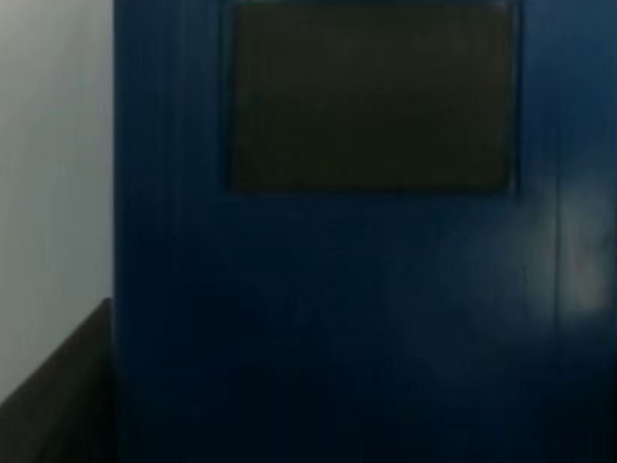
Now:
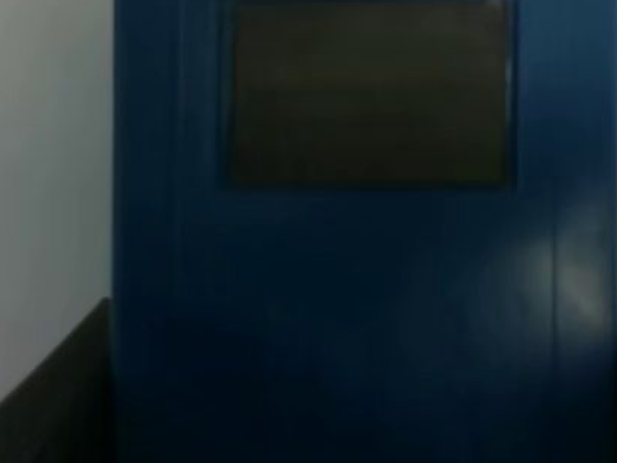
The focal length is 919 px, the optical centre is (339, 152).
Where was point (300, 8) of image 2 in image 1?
moved
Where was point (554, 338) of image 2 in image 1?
moved
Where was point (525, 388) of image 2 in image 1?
moved
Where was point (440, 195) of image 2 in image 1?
moved
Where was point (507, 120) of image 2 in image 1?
moved
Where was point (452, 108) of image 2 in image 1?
moved
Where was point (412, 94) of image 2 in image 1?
moved
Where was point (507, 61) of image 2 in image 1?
moved
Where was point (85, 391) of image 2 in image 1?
on the gripper
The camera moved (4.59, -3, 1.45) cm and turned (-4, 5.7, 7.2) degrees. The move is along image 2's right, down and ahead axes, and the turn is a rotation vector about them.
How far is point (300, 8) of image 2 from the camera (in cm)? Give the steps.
Same point in image 1: it moved, so can't triangulate
Estimated depth ≈ 9.6 cm
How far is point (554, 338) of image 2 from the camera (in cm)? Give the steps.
Same point in image 1: it moved, so can't triangulate
Estimated depth ≈ 9.8 cm
